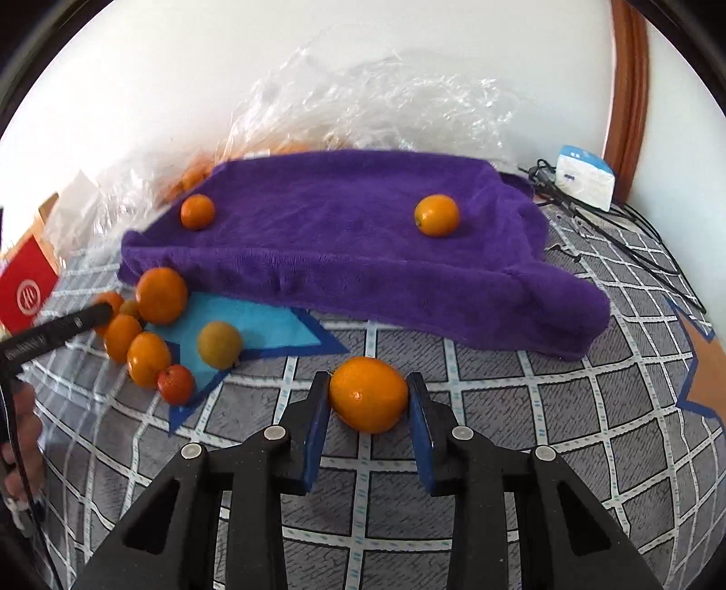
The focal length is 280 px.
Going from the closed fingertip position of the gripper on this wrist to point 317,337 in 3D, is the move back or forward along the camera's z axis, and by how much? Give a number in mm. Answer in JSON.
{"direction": "forward", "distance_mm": 28}

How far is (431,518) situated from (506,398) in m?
0.068

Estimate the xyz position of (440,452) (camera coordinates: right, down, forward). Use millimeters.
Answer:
(20, 40, 70)

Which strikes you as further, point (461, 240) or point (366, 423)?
point (461, 240)

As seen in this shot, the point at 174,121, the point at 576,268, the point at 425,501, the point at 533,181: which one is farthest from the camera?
the point at 174,121

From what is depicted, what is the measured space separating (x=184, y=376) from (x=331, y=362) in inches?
3.27

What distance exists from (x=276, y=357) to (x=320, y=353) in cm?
2.6

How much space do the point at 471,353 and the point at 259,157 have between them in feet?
1.106

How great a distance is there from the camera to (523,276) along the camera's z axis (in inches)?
4.94

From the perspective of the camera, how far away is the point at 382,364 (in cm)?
11.0

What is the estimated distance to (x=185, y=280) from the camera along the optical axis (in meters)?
0.178

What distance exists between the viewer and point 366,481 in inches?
4.04

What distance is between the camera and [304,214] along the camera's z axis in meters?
0.247

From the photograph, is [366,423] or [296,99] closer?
[366,423]

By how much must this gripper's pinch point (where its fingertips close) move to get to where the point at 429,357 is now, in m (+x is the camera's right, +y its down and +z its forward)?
(0.031, -0.011, 0.015)

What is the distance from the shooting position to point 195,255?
0.537ft

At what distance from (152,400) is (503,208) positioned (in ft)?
0.913

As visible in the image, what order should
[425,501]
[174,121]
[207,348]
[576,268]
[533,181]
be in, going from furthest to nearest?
[174,121] → [533,181] → [576,268] → [207,348] → [425,501]

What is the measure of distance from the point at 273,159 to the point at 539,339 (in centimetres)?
34.1

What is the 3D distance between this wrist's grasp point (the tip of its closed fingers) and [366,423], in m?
0.031

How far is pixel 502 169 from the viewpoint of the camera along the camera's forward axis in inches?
12.29

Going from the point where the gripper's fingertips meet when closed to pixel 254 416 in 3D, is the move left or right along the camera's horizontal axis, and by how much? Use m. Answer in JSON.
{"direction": "left", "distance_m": 0.058}

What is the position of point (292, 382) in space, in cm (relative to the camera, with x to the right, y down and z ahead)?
(-4.0, 3.8, 13.9)

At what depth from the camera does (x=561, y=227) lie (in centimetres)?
22.1

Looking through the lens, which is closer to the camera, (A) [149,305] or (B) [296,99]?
(A) [149,305]

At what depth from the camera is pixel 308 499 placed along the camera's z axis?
97mm

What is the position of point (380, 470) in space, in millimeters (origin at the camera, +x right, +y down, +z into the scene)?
(5, 69, 106)
